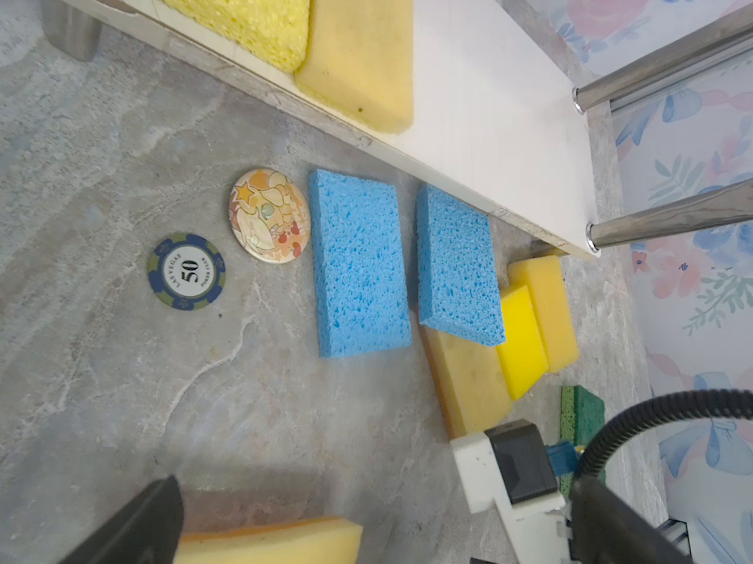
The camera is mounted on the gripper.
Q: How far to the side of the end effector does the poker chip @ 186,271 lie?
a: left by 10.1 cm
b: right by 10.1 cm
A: a
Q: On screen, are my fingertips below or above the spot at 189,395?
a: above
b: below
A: b
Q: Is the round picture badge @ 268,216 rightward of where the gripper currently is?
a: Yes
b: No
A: b
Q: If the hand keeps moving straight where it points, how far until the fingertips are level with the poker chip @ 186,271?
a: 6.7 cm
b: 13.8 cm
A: b
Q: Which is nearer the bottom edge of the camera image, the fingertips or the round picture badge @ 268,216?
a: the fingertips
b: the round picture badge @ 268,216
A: a
